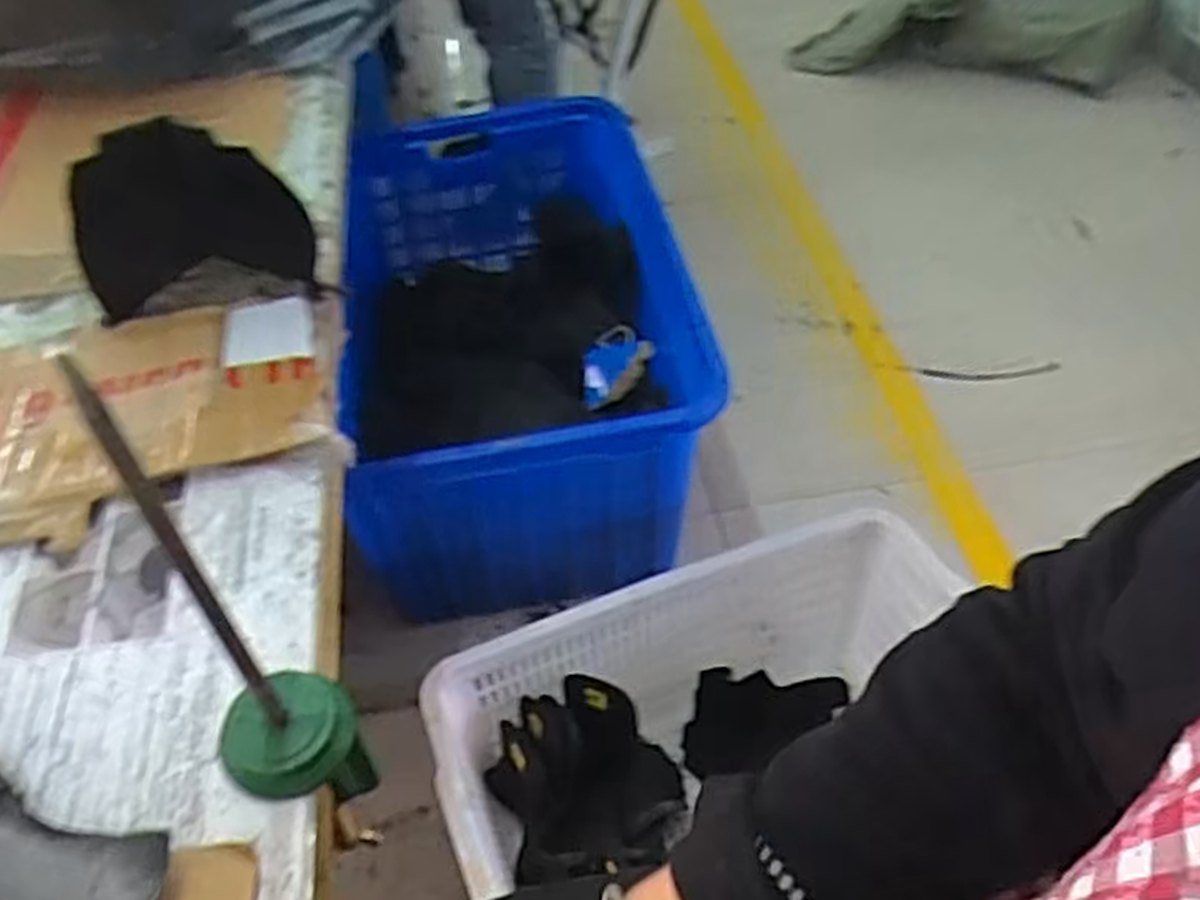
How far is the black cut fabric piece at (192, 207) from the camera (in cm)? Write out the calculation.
Edges: (71, 235), (318, 235)
True size ≈ 16.2 cm
Size in the image = 318 - 71 = 247 px
Focal length ≈ 1000 px
Distance from the camera = focal length * true size / size in the image = 1000 * 16.2 / 247 = 65.6 cm
